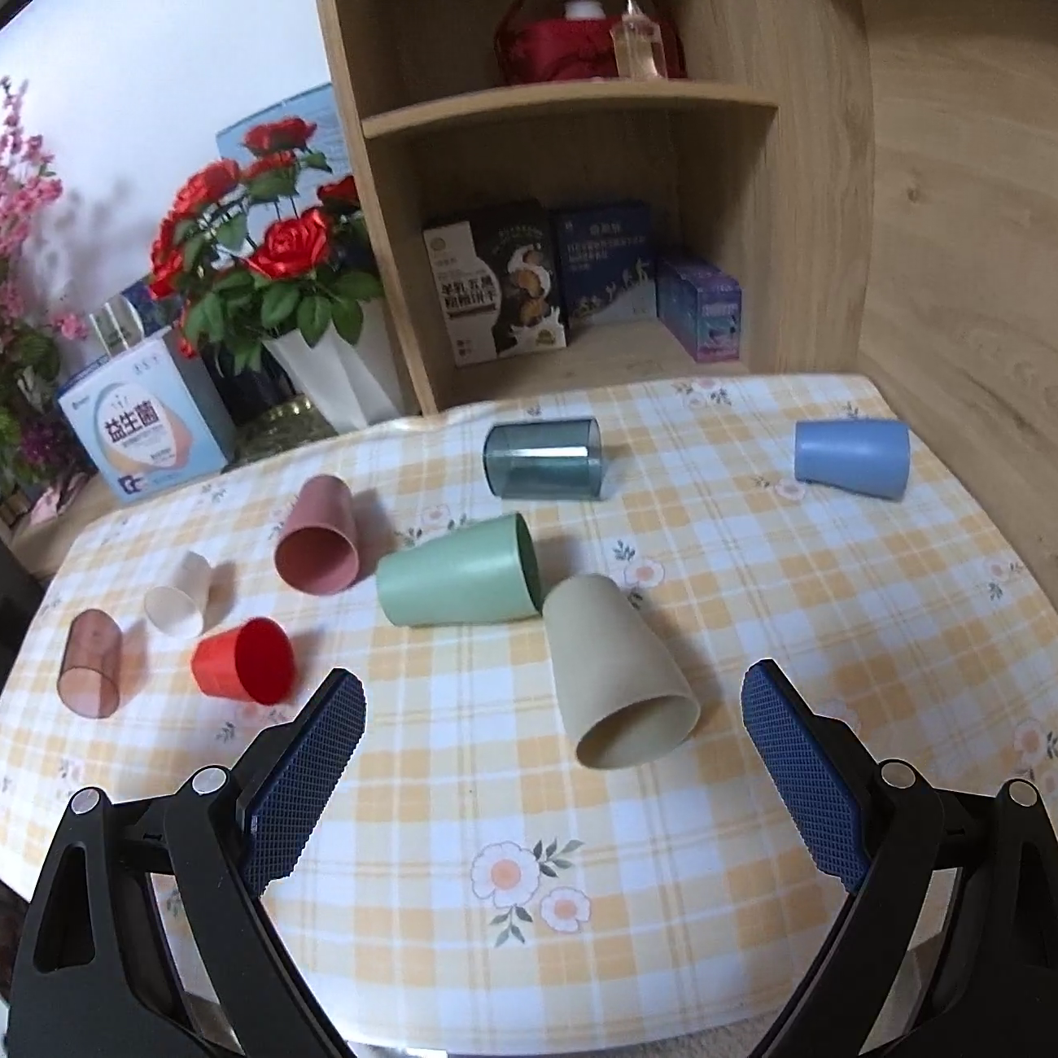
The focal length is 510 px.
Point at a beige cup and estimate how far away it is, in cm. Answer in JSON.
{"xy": [627, 703], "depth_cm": 22.7}
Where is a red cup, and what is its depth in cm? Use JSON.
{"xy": [247, 662], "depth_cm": 30.0}
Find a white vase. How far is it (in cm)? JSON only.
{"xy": [351, 383], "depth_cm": 52.5}
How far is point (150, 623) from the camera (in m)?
0.405
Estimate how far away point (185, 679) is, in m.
0.351
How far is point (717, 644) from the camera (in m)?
0.322
